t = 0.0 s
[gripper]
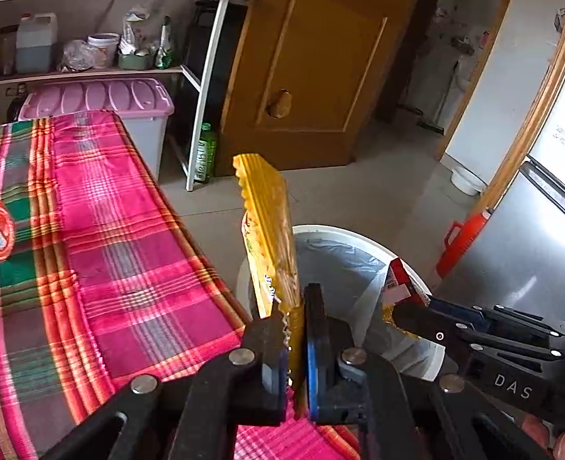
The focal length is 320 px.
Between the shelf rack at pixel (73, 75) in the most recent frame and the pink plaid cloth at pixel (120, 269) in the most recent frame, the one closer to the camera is the pink plaid cloth.
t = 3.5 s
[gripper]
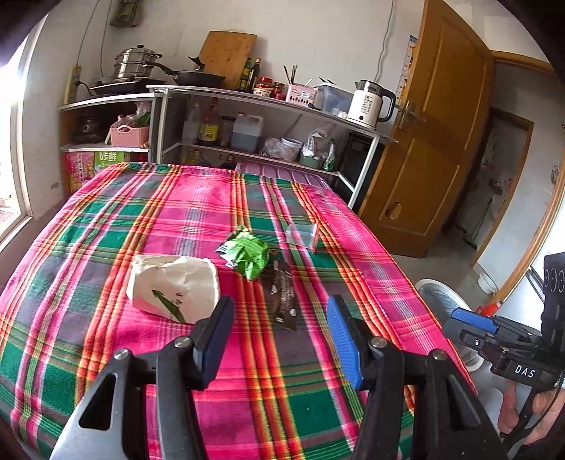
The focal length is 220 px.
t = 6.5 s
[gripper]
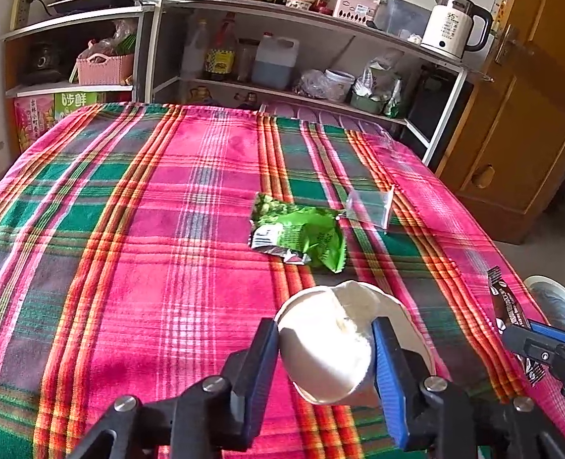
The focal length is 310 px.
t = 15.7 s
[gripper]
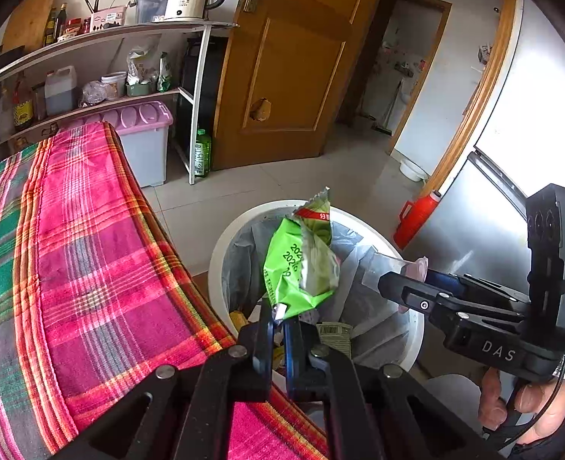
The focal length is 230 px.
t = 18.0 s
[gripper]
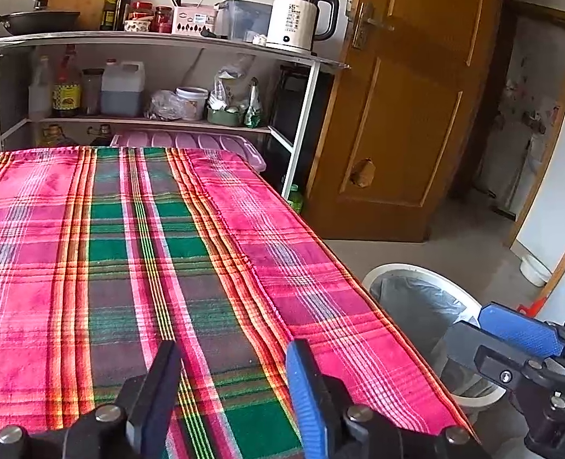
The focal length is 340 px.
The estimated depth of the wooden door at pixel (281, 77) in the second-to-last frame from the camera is 95cm.
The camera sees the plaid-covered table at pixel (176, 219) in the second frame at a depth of 29cm.
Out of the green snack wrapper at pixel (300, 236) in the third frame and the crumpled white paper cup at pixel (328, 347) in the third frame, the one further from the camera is the green snack wrapper.
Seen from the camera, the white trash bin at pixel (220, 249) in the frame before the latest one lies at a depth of 22cm.
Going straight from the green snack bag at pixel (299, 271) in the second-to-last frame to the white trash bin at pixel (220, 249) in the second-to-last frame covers 15cm.
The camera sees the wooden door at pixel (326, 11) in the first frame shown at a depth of 97cm.
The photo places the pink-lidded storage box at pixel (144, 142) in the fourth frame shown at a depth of 75cm.
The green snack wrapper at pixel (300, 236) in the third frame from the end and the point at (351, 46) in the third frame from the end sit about 126cm from each other.
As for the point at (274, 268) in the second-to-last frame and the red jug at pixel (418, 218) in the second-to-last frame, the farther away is the red jug at pixel (418, 218) in the second-to-last frame.
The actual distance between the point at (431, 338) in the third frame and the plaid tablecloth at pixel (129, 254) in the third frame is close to 22cm.
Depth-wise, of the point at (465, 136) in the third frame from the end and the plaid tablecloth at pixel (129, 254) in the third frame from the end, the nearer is the plaid tablecloth at pixel (129, 254) in the third frame from the end.
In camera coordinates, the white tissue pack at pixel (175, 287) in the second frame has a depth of 17cm.
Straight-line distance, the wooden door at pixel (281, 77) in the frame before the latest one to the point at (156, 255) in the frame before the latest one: 110cm.
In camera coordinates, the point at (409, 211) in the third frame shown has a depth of 32cm.
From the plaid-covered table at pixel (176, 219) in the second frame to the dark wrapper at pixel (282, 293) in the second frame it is 19cm.
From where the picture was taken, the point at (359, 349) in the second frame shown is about 7cm away.
